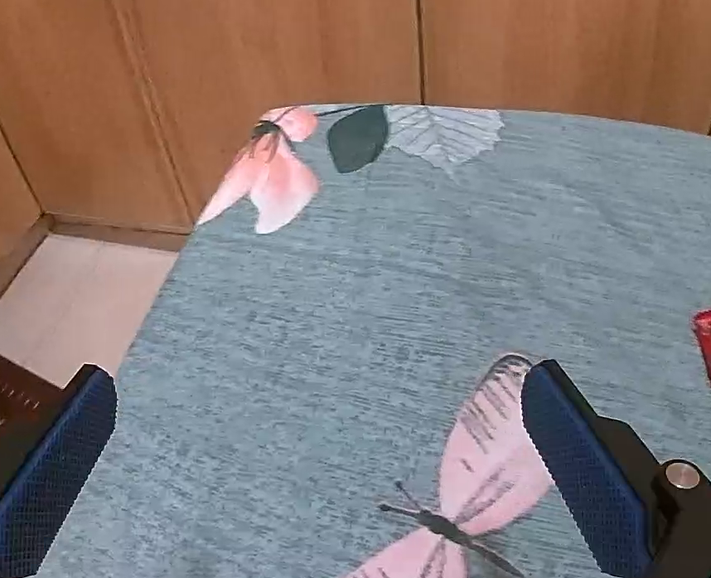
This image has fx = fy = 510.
Operator: Give me the range from the camera to the spot at pixel (8, 81).
Robot: Around 725 millimeters
Operator: What's the camera's distance to the spot at pixel (257, 37)?
Robot: Around 599 millimeters
Operator: What depth does the camera see the spot at pixel (628, 207) at?
Robot: Around 281 millimeters
Operator: I need to know which of the spot at pixel (144, 92) and the spot at pixel (481, 574) is farther from the camera.
Robot: The spot at pixel (144, 92)
Operator: Would you say the spot at pixel (156, 168) lies more than 2000 millimeters from where the camera is? Return a boolean.
Robot: False
Operator: How far away does the spot at pixel (130, 180) sit from the point where this was shot?
Robot: Around 854 millimeters
Operator: What's the spatial distance between the spot at pixel (628, 207) and the spot at pixel (8, 81)?
Robot: Around 981 millimeters
